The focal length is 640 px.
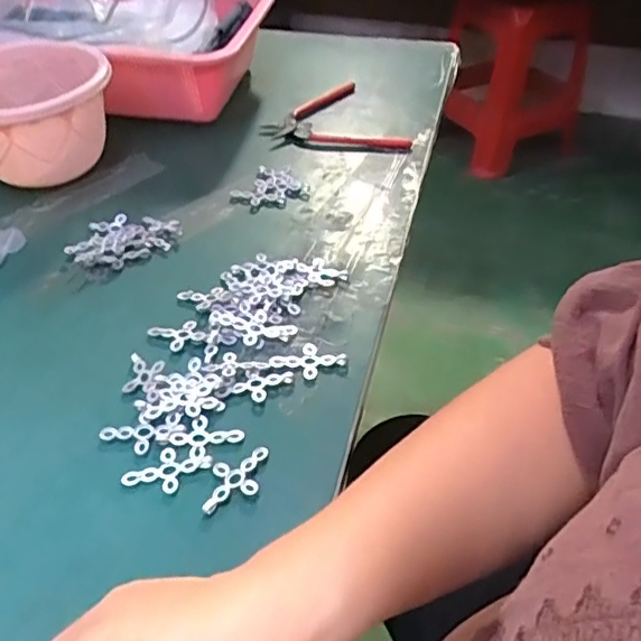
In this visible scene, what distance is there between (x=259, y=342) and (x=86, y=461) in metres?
0.131

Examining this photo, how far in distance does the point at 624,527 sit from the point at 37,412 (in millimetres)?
338

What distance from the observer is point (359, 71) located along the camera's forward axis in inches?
28.97

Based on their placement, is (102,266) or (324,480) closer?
(324,480)

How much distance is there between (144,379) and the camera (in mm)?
398

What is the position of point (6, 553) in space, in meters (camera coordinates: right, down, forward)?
(-0.160, 0.118, 0.318)

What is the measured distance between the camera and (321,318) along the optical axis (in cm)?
44.5

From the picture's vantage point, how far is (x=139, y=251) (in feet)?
1.643

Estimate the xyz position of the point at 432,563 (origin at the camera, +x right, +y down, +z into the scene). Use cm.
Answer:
(4.7, 10.3, 26.9)

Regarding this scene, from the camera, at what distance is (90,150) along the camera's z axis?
0.559m

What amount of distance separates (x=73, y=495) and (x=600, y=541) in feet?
0.865

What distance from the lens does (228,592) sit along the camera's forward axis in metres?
0.244

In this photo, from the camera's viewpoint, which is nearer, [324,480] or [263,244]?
[324,480]

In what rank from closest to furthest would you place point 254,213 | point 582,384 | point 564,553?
point 564,553, point 582,384, point 254,213

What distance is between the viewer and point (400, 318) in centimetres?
152.2

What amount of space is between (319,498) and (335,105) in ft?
1.514

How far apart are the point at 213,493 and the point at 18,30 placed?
509 mm

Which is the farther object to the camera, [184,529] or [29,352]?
[29,352]

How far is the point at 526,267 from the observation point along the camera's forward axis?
1.609 metres

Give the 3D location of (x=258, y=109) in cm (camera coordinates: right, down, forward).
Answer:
(-6.6, -22.3, 67.9)

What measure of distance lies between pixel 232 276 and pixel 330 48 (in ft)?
1.418

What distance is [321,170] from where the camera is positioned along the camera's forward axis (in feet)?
1.929

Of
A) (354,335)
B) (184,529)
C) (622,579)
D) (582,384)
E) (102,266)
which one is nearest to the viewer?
(622,579)
